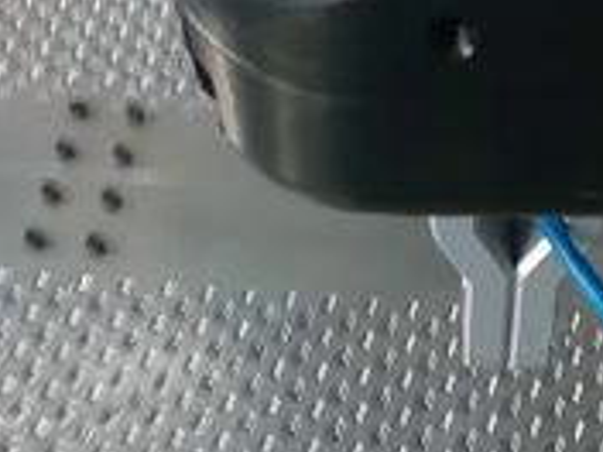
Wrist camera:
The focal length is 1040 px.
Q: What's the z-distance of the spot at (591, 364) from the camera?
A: around 478 millimeters
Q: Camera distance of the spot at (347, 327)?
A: around 501 millimeters
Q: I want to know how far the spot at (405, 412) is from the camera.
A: around 470 millimeters
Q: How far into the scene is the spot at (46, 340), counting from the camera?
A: around 506 millimeters
